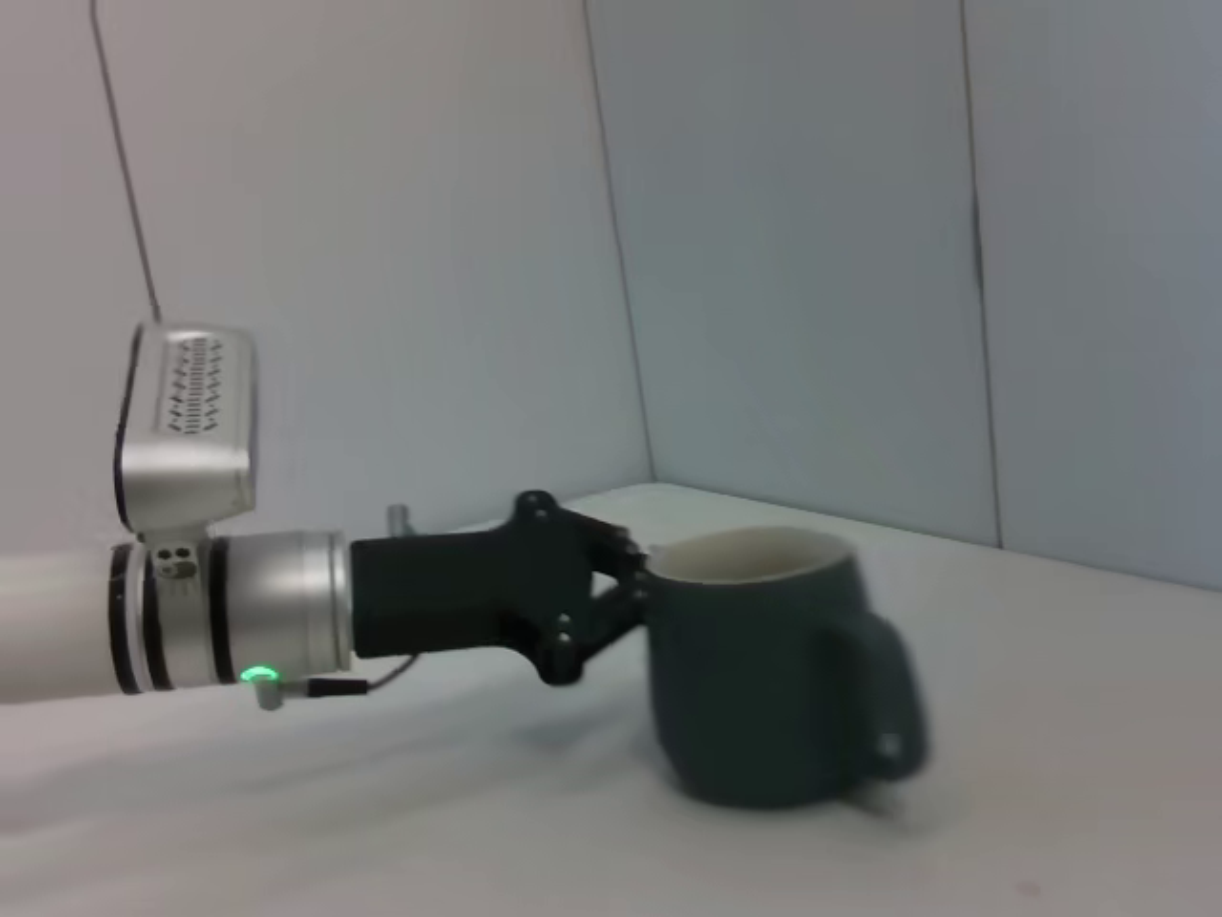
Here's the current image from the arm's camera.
Judging by the image, how wide do you think the cup at (x=783, y=686) is? Answer in a sentence. I'd say 10.0 centimeters.
